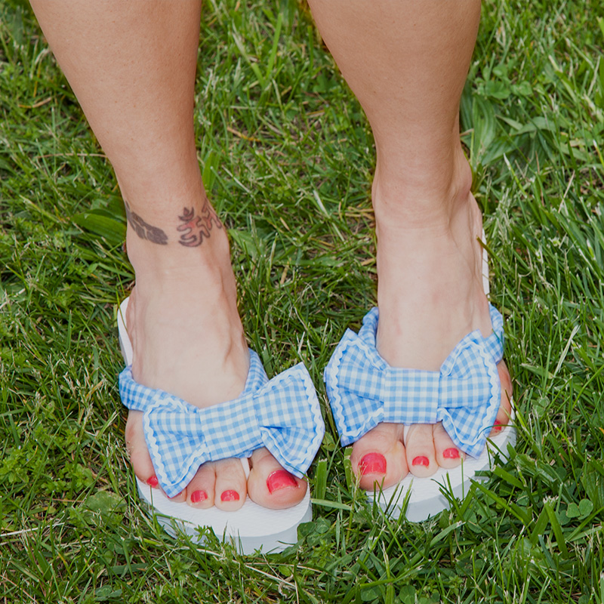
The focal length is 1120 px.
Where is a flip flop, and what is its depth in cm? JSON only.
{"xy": [423, 405], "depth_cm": 61.6}
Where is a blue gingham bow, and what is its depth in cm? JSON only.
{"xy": [229, 424], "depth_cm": 61.1}
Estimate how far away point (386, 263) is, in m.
0.638
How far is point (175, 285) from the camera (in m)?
0.631
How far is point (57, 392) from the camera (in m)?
0.661
